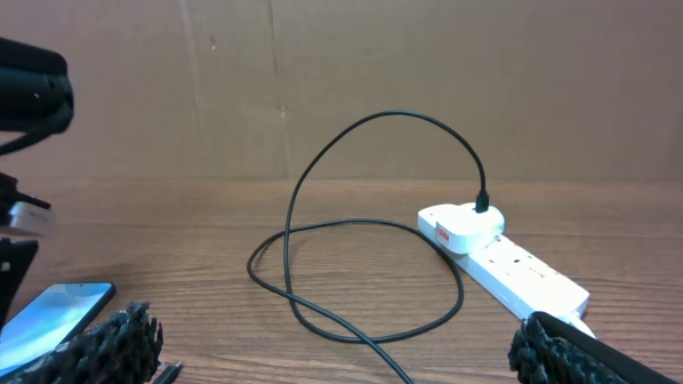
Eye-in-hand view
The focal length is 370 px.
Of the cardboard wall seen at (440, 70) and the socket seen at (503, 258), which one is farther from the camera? cardboard wall
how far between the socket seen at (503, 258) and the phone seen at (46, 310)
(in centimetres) 45.8
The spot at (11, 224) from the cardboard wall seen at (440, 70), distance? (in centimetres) 52.5
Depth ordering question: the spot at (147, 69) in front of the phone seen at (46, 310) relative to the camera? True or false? False.
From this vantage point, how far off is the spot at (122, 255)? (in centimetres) 46.1
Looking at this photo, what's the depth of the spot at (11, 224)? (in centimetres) 29.8
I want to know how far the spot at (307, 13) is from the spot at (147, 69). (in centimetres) 27.7
